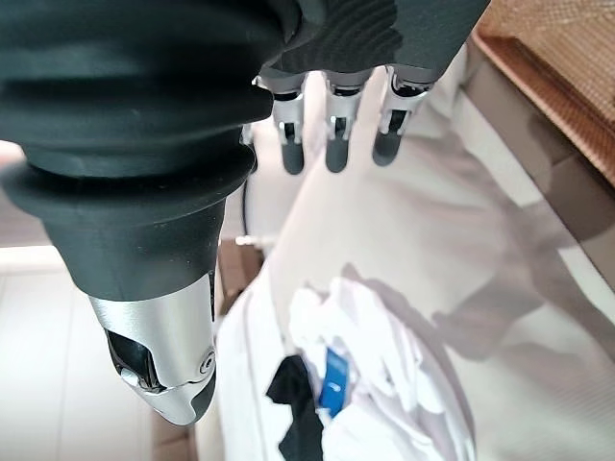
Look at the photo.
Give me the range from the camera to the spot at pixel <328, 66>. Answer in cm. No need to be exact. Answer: 10 centimeters.
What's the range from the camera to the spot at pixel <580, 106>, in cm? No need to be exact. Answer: 44 centimeters.
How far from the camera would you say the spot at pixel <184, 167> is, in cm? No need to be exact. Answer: 5 centimeters.
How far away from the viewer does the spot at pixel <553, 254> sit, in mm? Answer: 391 millimeters.
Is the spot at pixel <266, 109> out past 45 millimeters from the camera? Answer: Yep.
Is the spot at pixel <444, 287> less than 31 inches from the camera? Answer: Yep.
